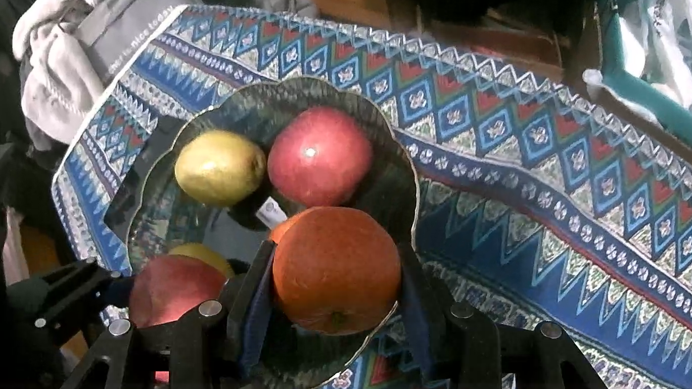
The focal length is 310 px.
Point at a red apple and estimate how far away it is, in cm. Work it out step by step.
Location: (321, 157)
Edges: (291, 200), (349, 116)
Apparent span = √((349 - 291)² + (200 - 116)²) = 102 px
True span ≈ 6.5 cm
Distance from the camera = focal length × true span / apparent span = 310 × 6.5 / 102 = 19.8 cm
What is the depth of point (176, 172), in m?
0.240
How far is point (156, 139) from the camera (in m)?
0.335
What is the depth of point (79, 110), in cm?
38.3
